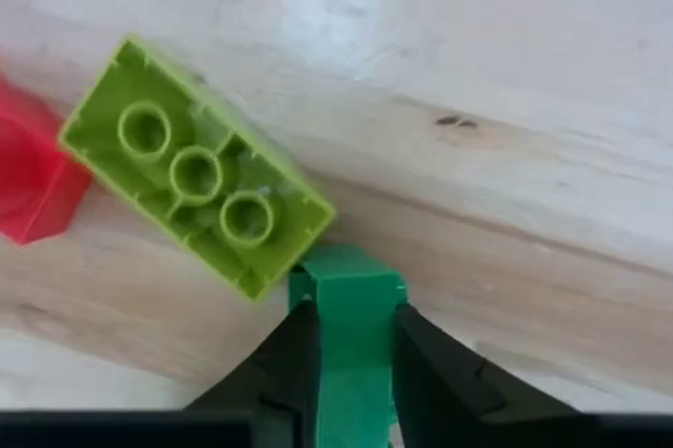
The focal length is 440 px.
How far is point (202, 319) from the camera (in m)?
0.128
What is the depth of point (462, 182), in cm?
11.4
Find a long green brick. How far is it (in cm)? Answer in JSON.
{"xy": [159, 137], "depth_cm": 9.8}
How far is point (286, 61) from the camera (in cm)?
10.9
